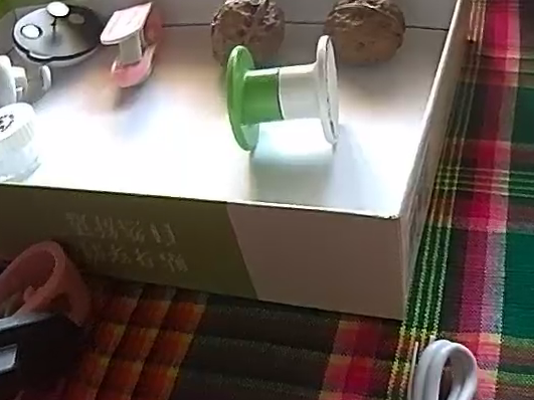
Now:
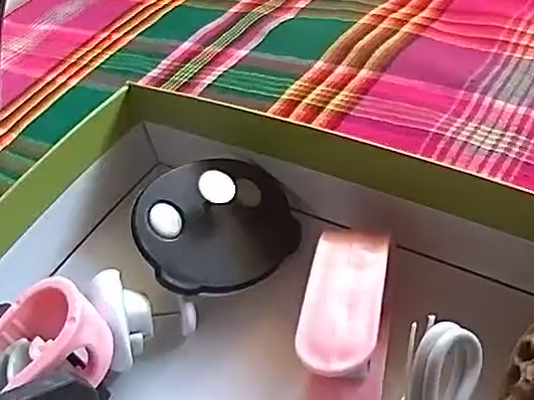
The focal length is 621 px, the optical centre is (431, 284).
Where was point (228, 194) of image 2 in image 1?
[65, 12]
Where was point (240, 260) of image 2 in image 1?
[74, 43]
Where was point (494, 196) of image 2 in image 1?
out of view
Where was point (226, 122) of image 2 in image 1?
out of view
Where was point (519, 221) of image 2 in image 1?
out of view
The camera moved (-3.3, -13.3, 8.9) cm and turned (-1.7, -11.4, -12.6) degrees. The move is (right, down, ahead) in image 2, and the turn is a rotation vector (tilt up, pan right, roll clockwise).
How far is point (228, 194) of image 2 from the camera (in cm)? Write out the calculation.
Same point in image 1: (65, 12)
Lens distortion: too large to triangulate
Depth: about 15.4 cm
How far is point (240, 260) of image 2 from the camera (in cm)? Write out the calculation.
Same point in image 1: (74, 43)
Lens distortion: too large to triangulate
Depth: about 15.5 cm
